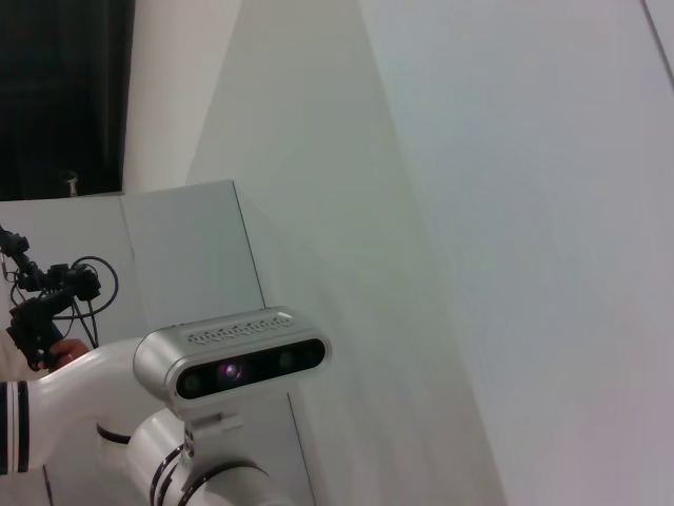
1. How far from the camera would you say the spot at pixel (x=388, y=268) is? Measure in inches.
45 inches
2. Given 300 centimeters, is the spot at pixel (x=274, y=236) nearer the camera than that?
Yes
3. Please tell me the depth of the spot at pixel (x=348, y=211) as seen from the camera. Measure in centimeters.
123 centimeters
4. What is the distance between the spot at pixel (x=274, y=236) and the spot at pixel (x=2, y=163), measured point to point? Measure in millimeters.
2664 millimeters
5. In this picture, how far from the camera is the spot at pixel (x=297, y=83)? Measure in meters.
1.33 meters
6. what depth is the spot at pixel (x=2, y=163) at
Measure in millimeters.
3600 millimeters
